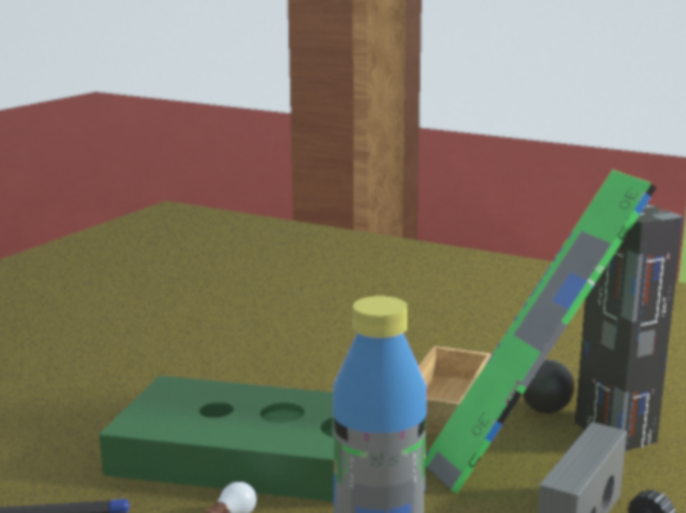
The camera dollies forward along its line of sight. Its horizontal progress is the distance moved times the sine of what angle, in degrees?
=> 72
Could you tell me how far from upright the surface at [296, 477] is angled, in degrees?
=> 0
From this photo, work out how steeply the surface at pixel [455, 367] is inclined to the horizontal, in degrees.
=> 90
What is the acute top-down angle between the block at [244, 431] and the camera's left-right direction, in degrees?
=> 14
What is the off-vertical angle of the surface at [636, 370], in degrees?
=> 0
